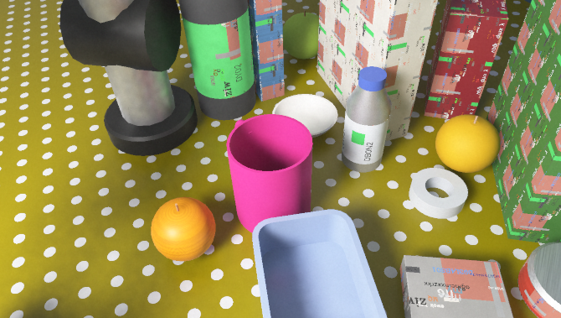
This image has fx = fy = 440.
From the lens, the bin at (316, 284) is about forty-five centimetres away.
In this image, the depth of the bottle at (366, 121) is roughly fifty-one centimetres.
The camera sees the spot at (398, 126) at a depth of fifty-nine centimetres.
